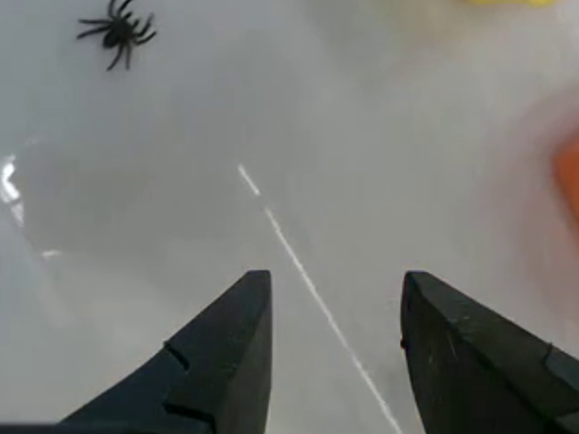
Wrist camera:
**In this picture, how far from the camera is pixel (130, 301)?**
281 mm

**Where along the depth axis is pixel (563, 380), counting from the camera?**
67 mm

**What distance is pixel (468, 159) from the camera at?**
327 mm

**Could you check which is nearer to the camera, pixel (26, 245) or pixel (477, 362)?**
pixel (477, 362)

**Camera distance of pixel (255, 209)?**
294 mm

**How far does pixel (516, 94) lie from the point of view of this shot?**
332 mm

